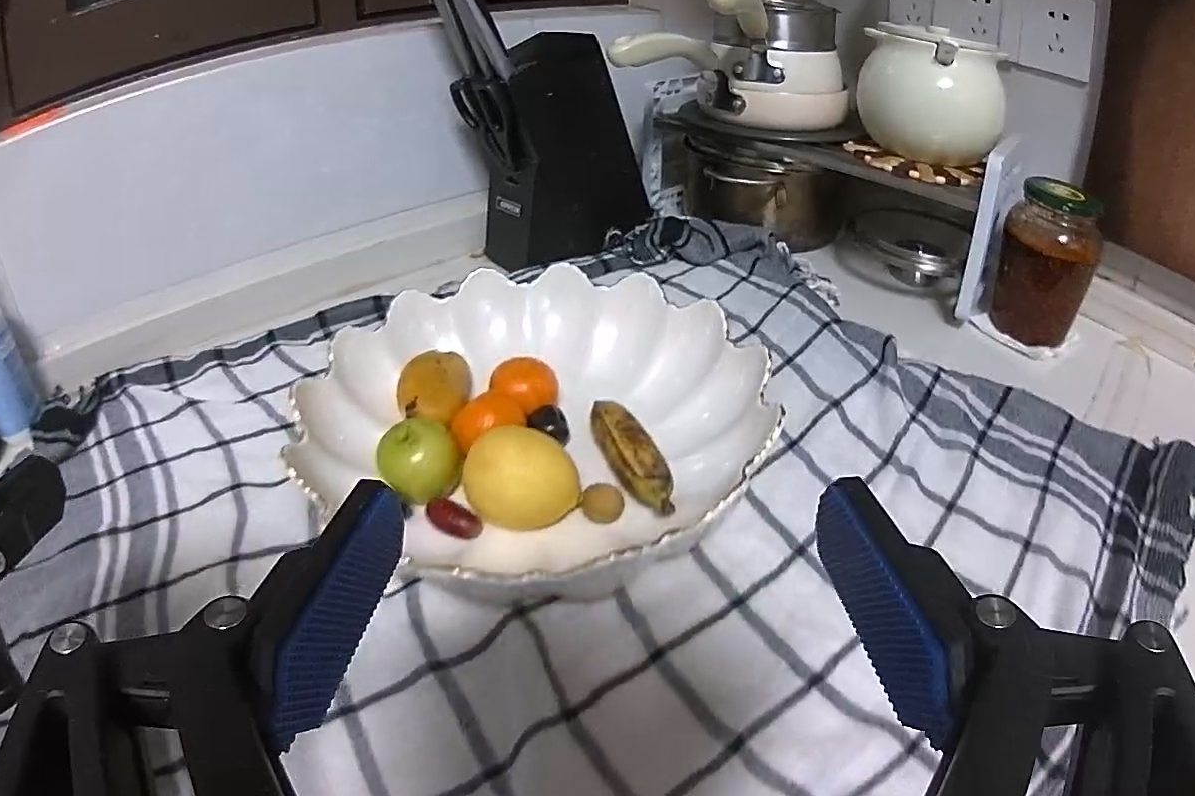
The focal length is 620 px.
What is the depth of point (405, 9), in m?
0.579
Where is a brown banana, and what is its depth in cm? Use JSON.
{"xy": [641, 469], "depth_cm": 33.2}
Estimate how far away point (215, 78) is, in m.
0.436
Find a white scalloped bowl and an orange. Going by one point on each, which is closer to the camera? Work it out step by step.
White scalloped bowl: pixel (613, 343), depth ≈ 45.1 cm
Orange: pixel (524, 379), depth ≈ 39.4 cm
Compare the depths: 39.4 < 45.1
Answer: orange
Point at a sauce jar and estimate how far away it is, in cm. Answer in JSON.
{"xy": [1052, 235], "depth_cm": 43.7}
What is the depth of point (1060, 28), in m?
0.462
